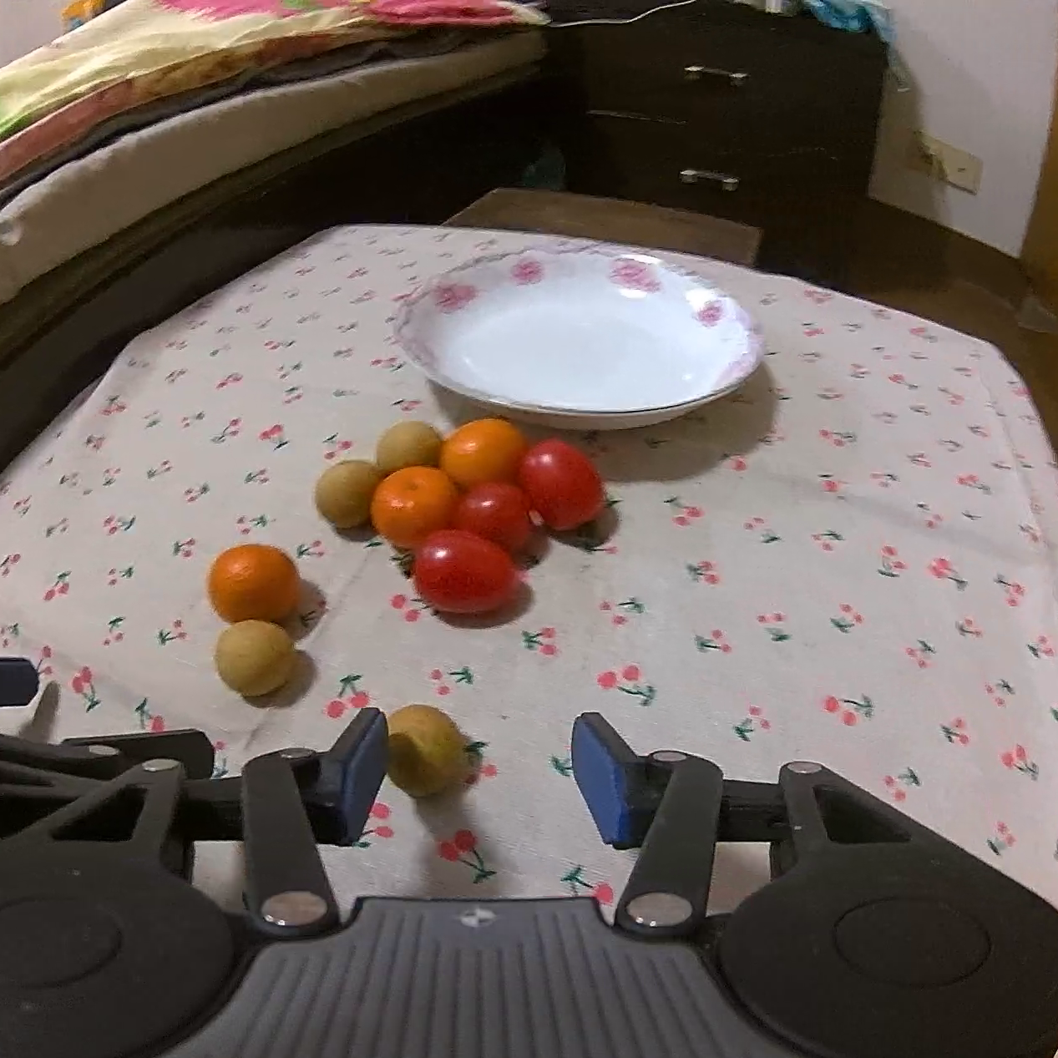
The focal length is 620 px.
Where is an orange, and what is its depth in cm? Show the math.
Position in the image: (254, 582)
Edges: (251, 544), (254, 619)
Apparent size = √((254 - 251)² + (619 - 544)²) = 75 px
Real size ≈ 2.7 cm
Depth = focal length × real size / apparent size = 620 × 2.7 / 75 = 22.3 cm
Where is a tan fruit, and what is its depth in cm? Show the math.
Position in the image: (254, 654)
Edges: (255, 620), (255, 696)
Apparent size = 696 - 620 = 76 px
Real size ≈ 2.6 cm
Depth = focal length × real size / apparent size = 620 × 2.6 / 76 = 21.2 cm
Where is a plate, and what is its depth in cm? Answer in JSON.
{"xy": [579, 336], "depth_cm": 33.1}
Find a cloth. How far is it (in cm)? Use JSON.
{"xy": [843, 567], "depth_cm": 22.6}
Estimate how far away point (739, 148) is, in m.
0.802
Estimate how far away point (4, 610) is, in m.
0.240
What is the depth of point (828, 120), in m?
0.681
